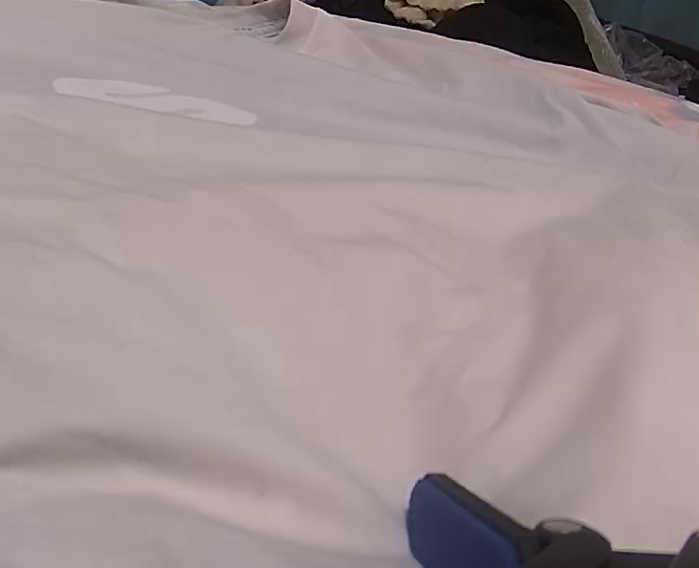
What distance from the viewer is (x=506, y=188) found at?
0.994 feet

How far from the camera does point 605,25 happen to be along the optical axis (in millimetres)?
1463

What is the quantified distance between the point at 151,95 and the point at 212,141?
3.05 inches

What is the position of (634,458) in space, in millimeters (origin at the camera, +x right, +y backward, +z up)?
(66, -150, -38)

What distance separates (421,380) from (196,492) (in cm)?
6.8

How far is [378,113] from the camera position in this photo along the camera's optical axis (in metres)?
0.36

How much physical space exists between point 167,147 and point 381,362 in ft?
0.45

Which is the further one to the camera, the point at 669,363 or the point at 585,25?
the point at 585,25

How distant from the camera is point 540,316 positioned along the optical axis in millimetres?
213

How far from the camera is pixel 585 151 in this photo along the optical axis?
36.6 cm

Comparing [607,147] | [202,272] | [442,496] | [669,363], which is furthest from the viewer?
[607,147]

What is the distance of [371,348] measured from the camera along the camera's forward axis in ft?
0.62

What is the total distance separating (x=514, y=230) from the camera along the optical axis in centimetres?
27.4

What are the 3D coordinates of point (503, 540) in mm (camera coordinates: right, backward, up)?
(23, -95, -35)

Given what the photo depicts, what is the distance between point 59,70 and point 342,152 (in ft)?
0.52

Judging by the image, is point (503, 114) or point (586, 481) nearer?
point (586, 481)

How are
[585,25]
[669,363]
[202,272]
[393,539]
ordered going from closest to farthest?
[393,539]
[669,363]
[202,272]
[585,25]

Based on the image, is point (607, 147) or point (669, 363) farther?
point (607, 147)

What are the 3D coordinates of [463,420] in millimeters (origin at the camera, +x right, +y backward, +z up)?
(29, -171, -32)

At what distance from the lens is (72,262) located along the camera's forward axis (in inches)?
7.08

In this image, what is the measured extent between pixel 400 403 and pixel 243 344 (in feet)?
0.14

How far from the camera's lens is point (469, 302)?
0.22m
